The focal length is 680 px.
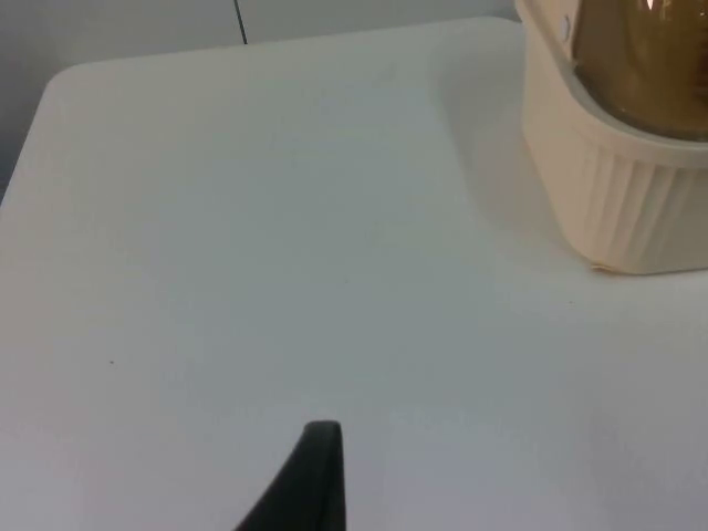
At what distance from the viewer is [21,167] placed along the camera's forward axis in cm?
63.7

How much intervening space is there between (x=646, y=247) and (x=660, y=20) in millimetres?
146

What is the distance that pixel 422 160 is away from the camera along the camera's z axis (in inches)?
23.50

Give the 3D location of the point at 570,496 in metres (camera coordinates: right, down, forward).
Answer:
(0.121, 0.125, 0.390)

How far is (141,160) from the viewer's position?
0.63 m

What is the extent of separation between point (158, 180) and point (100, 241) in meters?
0.08

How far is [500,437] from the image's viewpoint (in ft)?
1.37

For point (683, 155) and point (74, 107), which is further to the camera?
point (74, 107)

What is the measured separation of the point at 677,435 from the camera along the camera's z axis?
41.0cm

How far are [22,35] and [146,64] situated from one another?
0.13 meters

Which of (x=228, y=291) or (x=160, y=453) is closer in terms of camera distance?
(x=160, y=453)

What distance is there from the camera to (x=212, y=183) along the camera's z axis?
60.0 centimetres

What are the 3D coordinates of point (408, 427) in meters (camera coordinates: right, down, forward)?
(0.032, 0.094, 0.427)

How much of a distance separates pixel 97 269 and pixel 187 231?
75 mm

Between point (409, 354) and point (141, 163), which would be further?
point (141, 163)

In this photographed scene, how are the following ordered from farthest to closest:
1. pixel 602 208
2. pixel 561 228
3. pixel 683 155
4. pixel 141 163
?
1. pixel 141 163
2. pixel 561 228
3. pixel 602 208
4. pixel 683 155

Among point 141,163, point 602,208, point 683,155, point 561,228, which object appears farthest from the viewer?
point 141,163

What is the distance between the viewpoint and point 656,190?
424 millimetres

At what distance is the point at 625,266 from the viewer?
487mm

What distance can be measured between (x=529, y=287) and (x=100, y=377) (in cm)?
30.9

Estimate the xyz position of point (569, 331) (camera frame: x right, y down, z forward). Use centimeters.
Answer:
(14.4, 3.7, 46.5)

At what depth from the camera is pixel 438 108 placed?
645 mm

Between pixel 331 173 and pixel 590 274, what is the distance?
0.23m
